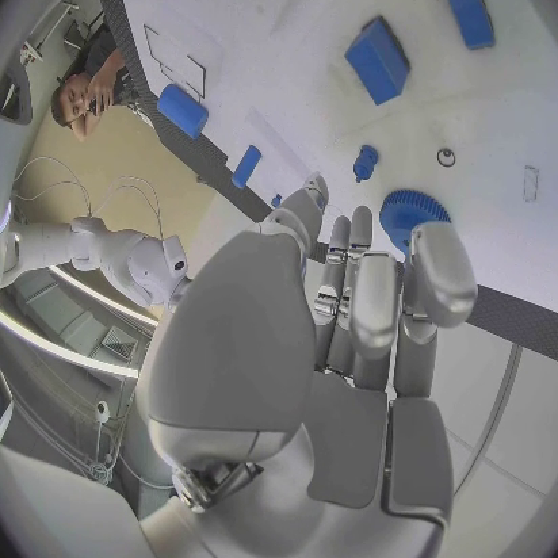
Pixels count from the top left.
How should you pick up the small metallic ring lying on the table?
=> Pinch it gently with your fingertips
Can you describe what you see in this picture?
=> A grey robotic hand reaches over a white table with several blue parts on it, including a toothed gear and blocks, while a person is visible at the upper left and a white robotic arm is at the left.
Is the distance from the camera to the spot at pixel (164, 172) smaller than the distance from the camera to the round blue toothed gear at pixel (411, 216)?
=> no
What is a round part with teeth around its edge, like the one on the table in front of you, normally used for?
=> Transmitting rotation between machine parts
